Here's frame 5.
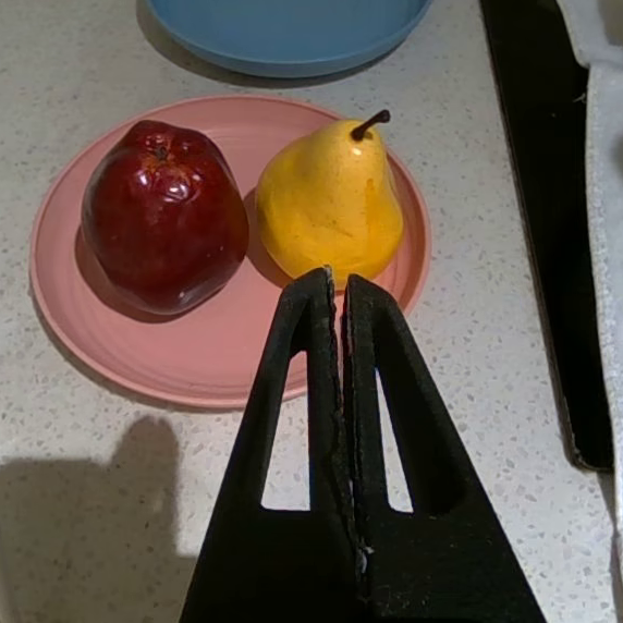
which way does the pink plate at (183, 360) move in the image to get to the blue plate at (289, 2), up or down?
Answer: up
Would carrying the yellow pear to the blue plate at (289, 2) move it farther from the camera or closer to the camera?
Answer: farther
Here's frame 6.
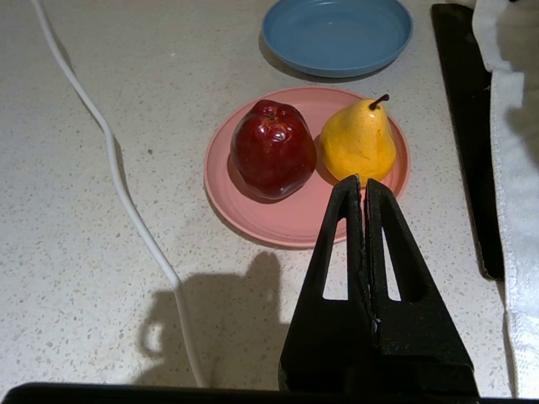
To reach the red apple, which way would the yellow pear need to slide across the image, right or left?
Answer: left
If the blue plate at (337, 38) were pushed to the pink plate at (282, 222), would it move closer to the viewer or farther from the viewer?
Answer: closer
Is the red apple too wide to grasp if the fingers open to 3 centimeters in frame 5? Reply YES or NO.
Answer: YES.
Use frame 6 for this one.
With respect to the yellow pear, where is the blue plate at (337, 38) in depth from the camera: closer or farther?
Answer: farther
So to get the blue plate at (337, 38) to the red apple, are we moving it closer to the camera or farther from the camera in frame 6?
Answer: closer
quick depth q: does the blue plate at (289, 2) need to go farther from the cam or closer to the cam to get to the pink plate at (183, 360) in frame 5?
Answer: closer
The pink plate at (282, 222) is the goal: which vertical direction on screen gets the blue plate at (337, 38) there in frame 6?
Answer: down
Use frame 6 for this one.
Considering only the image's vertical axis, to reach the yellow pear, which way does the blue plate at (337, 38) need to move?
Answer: down
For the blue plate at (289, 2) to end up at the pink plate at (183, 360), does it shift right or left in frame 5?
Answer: left
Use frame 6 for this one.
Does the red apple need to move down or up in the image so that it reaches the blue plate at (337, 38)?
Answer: up
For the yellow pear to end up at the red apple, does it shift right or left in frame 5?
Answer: left
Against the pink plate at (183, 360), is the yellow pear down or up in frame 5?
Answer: up
